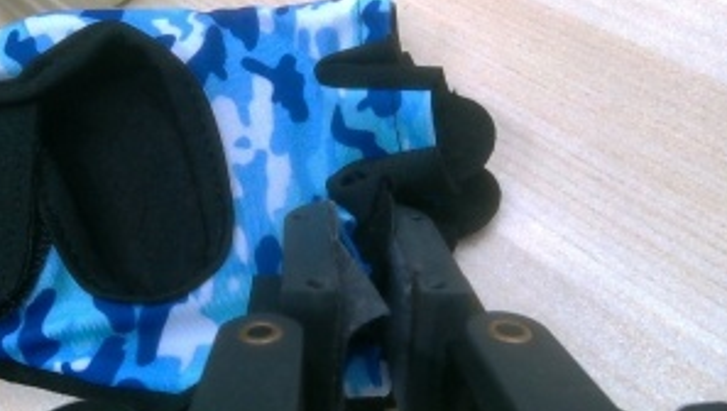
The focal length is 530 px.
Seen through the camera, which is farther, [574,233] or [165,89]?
[574,233]

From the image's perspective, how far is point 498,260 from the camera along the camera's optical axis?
115 millimetres

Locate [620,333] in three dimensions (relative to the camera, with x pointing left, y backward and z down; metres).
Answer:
(-0.048, -0.106, 0.024)

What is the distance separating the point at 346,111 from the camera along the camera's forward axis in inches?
3.86

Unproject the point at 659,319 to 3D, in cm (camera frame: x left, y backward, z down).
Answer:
(-5.5, -10.6, 2.1)

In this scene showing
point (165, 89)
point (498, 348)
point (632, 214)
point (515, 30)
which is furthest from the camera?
point (515, 30)

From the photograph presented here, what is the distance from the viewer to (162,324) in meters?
0.09

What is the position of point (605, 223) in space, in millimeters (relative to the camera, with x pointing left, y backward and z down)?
(-49, -114, 4)

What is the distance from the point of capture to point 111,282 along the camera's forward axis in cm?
9.2

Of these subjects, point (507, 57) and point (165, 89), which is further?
point (507, 57)

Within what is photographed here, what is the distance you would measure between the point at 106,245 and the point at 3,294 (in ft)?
0.08

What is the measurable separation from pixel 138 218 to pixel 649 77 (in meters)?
0.11

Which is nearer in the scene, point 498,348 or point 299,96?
point 498,348

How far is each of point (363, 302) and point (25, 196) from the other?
0.07m

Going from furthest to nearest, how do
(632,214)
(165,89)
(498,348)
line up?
(632,214) > (165,89) > (498,348)

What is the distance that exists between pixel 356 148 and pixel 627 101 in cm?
6.5

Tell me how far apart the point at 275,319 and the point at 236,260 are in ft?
0.09

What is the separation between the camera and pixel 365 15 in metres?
0.10

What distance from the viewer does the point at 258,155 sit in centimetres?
9.7

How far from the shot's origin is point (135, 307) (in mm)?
92

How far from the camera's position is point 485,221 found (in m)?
0.12

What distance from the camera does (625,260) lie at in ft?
0.36

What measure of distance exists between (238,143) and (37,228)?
4.3 cm
